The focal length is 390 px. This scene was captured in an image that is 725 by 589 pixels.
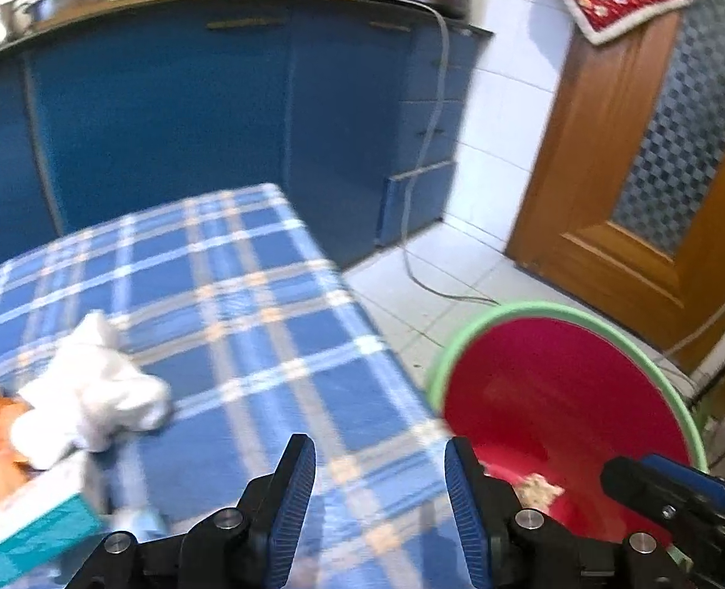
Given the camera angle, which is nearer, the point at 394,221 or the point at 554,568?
the point at 554,568

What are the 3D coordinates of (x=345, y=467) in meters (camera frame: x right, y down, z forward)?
(-0.009, 0.081, 0.169)

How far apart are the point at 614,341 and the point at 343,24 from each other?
2.500 feet

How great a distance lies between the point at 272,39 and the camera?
0.576m

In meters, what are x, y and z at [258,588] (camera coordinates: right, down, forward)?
(-0.022, 0.057, 0.058)

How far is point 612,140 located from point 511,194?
0.440 meters

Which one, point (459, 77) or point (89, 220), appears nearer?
point (89, 220)

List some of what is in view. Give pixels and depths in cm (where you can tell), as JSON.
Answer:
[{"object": "blue plaid cloth", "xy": [242, 318], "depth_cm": 24.1}, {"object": "teal-and-white carton", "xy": [33, 534]}, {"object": "white crumpled tissue wad", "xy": [92, 393], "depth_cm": 14.5}]

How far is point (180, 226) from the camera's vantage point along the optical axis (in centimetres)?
32.5

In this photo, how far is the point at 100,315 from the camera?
0.636 feet

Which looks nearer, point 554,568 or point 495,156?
point 554,568

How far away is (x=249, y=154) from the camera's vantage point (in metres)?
0.692

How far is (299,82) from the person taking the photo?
0.682 metres

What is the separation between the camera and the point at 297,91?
0.691 m

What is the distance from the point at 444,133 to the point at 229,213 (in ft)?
3.411

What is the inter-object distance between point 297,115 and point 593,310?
1.124 meters

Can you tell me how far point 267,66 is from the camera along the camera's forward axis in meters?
0.605

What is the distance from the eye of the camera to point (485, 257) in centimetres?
135.2
